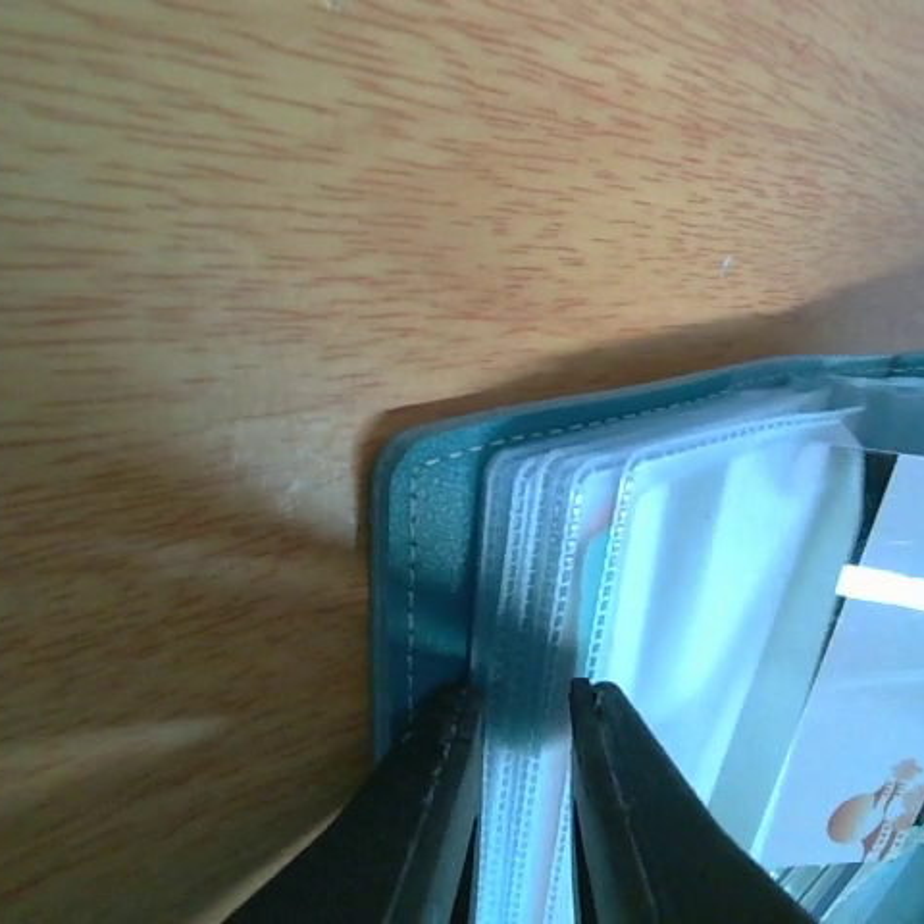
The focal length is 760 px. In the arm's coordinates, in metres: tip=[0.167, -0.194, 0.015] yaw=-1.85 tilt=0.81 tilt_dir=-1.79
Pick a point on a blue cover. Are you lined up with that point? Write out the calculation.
Blue cover: at (414, 559)
Going straight down, the gripper lands at: (526, 723)
Gap right in the picture ~ -0.012 m
Gap up in the picture ~ 0.026 m
Picture right, in the arm's axes = (cos(yaw), sin(yaw)) = (cos(-1.85), sin(-1.85)) = (-0.276, -0.961)
Picture up, in the arm's axes = (-sin(yaw), cos(yaw)) = (0.961, -0.276)
Move = gap right * picture right + gap up * picture up = -0.012 * (-0.276, -0.961) + 0.026 * (0.961, -0.276) = (0.028, 0.004) m
New position = tip + move = (0.167, -0.194) + (0.028, 0.004) = (0.195, -0.190) m
Length of the move = sqrt(0.028**2 + 0.004**2) = 0.028 m
Lined up (within 0.02 m)? 0.028 >= 0.02, so no
